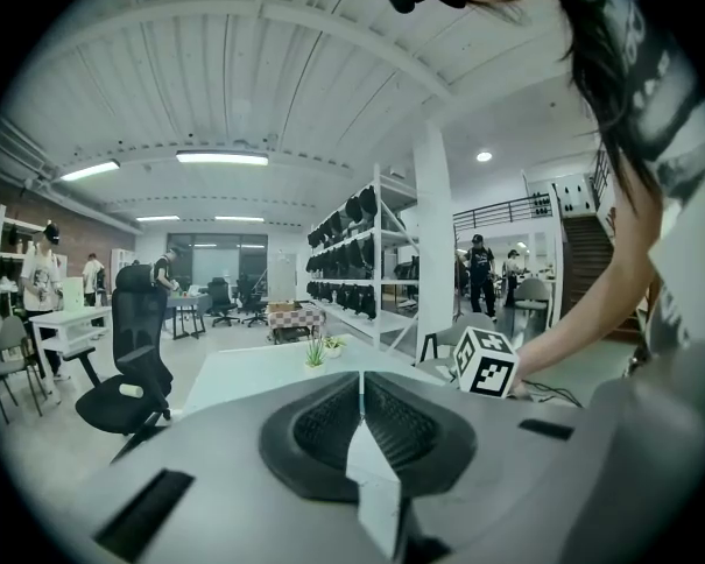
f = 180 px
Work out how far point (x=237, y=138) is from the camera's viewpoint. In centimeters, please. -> 174
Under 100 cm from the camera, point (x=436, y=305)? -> no
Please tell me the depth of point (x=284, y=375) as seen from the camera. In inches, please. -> 19
